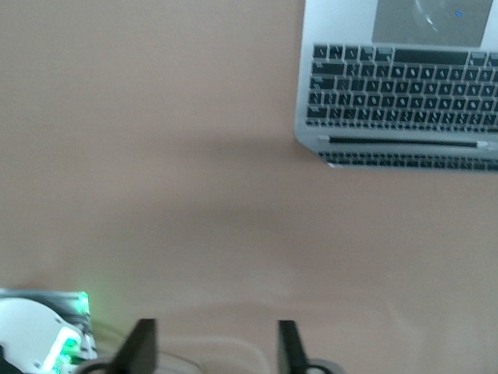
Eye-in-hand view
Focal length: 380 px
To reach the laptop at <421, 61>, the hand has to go right.
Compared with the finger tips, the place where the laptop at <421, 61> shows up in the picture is higher.
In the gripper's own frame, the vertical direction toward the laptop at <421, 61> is up.
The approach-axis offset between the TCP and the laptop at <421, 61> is 31 centimetres.
